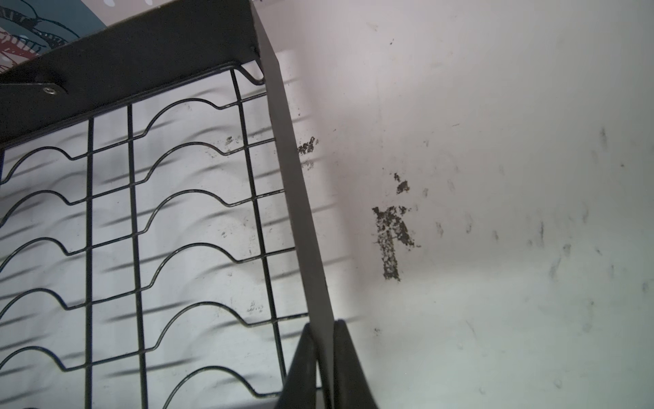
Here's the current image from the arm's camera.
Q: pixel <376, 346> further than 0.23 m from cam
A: No
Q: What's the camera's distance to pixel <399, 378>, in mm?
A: 140 mm
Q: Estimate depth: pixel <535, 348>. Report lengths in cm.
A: 13.2 cm
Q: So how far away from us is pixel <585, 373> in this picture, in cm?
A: 12.6 cm
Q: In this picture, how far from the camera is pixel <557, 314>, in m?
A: 0.133 m
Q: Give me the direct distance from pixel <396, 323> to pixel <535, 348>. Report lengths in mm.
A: 78 mm
